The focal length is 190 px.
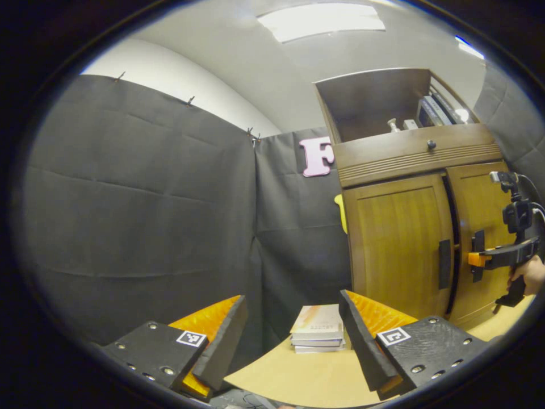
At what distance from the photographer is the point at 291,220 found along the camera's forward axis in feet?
3.932

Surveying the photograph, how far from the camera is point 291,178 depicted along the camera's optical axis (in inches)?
50.71

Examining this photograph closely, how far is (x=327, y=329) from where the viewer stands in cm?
47.5

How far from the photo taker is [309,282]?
3.462 ft

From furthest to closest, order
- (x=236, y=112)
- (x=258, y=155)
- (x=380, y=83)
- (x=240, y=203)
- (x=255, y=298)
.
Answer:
(x=236, y=112) > (x=258, y=155) > (x=240, y=203) > (x=255, y=298) > (x=380, y=83)

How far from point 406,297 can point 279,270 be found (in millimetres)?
862

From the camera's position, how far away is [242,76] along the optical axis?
72.48 inches

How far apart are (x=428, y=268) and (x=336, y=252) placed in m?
0.719

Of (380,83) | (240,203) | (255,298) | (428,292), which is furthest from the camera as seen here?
(240,203)

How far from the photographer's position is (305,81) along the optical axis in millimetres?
1902

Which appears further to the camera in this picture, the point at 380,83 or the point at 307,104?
the point at 307,104

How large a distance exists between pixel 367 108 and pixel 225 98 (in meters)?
1.586

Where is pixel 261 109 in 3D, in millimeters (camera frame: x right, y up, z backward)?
(-205, 1741, -2566)

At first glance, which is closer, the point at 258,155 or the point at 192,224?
the point at 192,224

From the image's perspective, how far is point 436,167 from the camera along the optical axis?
1.199 feet

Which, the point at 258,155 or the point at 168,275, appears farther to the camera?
the point at 258,155

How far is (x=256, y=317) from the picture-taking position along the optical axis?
2.944 feet

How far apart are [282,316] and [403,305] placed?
0.914 meters

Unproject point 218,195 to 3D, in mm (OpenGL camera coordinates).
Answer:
(-328, 64, -1060)

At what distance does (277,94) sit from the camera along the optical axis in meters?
2.201

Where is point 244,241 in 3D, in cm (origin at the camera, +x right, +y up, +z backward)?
(-17.5, -25.7, -108.3)

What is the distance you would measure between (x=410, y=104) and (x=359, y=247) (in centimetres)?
96.3

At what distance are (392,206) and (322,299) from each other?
0.899 metres
